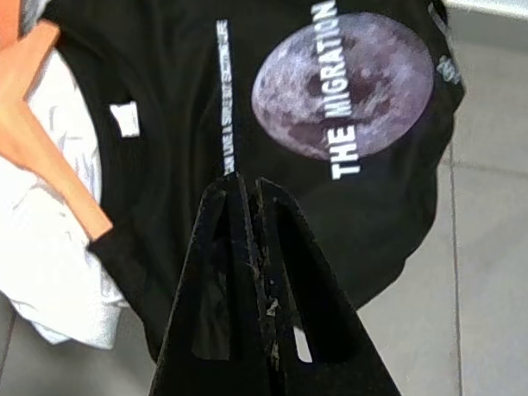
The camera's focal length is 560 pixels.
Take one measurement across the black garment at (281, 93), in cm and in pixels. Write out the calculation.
Actual span: about 27.5 cm
Edge pixels: (96, 131), (452, 60)
Apparent span = sqrt((452 - 96)^2 + (131 - 60)^2) = 363 px
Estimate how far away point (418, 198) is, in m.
0.413
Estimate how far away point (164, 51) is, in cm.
46.4
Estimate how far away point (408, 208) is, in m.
0.410
